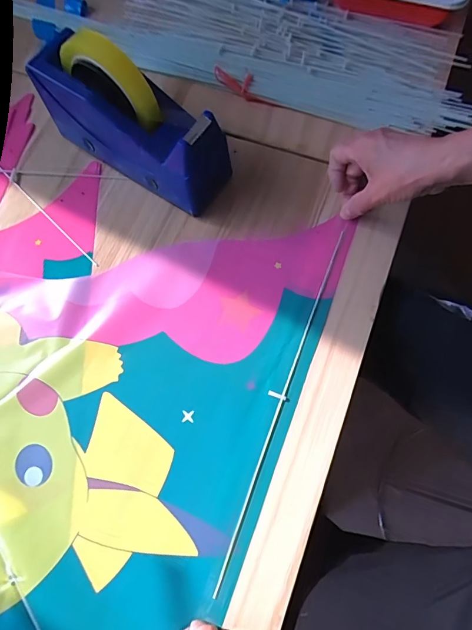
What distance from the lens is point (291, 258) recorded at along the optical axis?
0.424 metres

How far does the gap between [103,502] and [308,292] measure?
10.84 inches

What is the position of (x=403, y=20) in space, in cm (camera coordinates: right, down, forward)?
(21.0, -37.0, 50.6)

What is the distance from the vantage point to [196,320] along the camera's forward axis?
0.406 m

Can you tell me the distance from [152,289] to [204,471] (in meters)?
0.184

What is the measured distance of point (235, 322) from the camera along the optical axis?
40.4 cm

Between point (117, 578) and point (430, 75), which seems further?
point (430, 75)

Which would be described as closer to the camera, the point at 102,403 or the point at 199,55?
the point at 102,403

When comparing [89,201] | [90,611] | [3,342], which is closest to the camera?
[90,611]

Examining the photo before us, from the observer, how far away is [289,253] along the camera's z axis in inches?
16.72

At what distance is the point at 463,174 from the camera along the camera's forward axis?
1.051 ft

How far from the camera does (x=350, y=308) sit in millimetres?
406

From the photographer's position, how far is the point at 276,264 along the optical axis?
1.383ft

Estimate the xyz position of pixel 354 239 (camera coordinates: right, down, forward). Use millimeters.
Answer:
(126, -80, 428)

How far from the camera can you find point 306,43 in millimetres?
500

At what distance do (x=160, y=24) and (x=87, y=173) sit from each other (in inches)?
9.30

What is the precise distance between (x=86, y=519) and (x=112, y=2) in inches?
25.08

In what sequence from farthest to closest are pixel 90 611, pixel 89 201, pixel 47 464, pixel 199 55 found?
pixel 199 55
pixel 89 201
pixel 47 464
pixel 90 611

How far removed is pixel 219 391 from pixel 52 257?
0.234m

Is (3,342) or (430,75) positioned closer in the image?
(3,342)

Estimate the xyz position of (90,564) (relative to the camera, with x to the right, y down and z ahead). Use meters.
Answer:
(-0.125, 0.214, 0.345)

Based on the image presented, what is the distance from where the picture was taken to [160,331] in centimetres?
40.4

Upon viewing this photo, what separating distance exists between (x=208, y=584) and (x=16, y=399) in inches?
9.61
